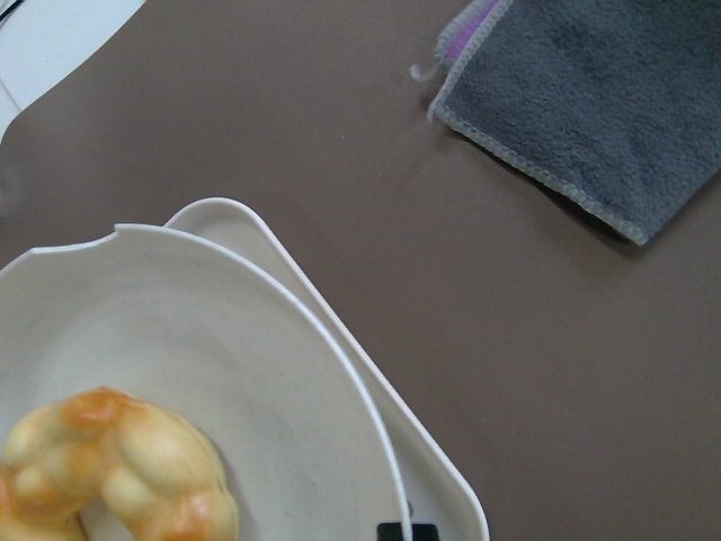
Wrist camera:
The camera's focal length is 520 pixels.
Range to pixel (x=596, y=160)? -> The depth is 0.220 metres.
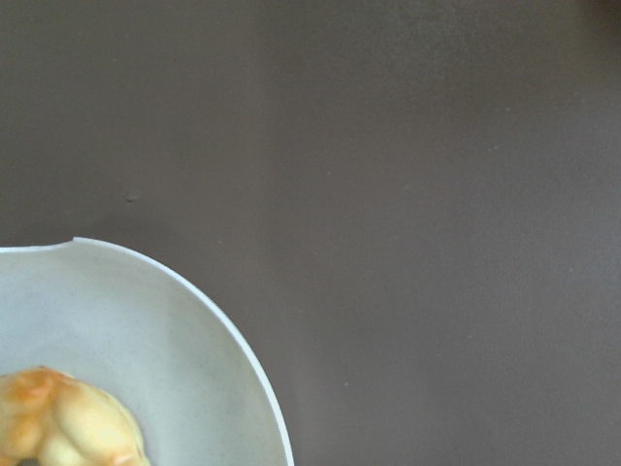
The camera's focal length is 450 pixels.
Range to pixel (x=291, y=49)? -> The depth is 0.198 metres.
